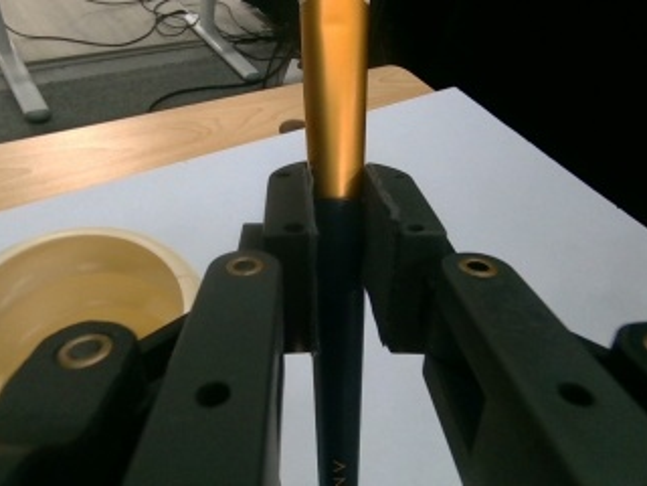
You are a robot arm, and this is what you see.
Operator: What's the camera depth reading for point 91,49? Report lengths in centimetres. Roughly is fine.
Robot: 163 cm
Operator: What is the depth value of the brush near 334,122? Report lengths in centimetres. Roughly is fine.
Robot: 10 cm
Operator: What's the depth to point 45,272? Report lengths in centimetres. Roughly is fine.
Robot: 19 cm
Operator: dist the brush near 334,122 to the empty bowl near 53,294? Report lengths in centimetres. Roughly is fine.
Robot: 17 cm
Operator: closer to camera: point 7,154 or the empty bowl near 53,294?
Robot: The empty bowl near 53,294
